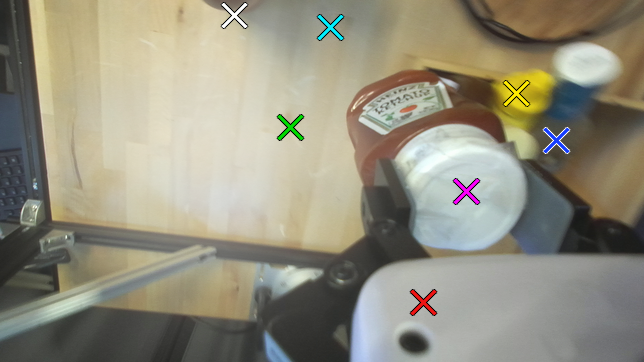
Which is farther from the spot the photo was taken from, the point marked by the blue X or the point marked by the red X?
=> The point marked by the blue X is further.
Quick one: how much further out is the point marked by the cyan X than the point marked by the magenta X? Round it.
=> Around 27 cm, I think.
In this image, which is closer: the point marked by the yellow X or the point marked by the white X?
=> The point marked by the yellow X, I think.
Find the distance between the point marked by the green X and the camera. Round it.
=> The point marked by the green X sits about 46 cm away.
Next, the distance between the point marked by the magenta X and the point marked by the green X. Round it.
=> 34 cm or so.
